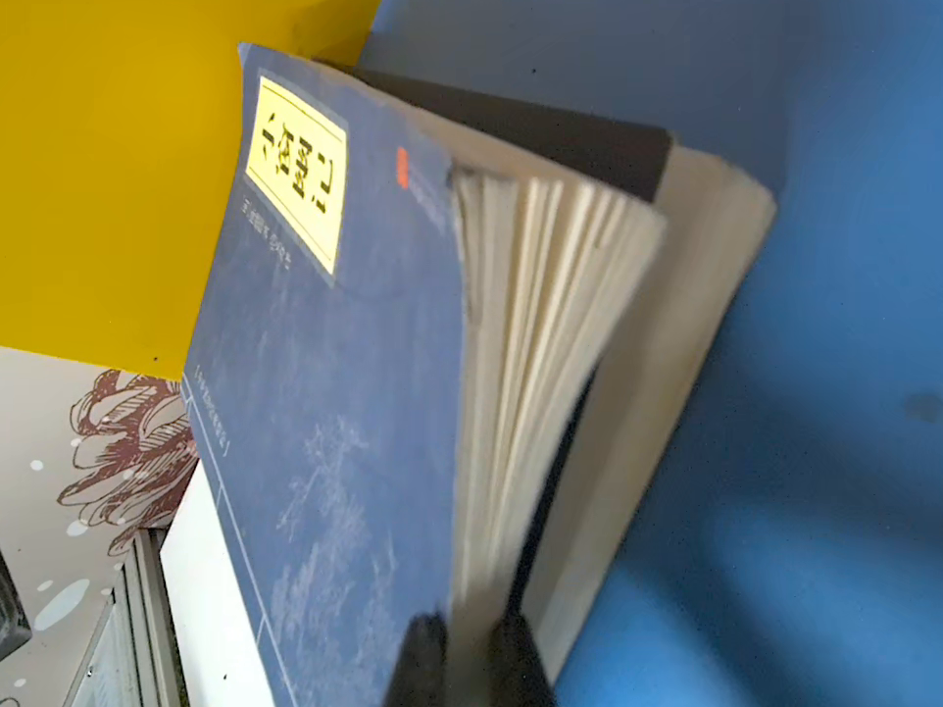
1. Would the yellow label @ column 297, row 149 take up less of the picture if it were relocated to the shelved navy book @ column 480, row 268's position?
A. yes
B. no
B.
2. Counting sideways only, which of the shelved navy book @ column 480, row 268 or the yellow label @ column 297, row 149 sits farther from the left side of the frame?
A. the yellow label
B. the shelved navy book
B.
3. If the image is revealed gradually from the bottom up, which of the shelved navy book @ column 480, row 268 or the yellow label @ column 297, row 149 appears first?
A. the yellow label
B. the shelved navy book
B.
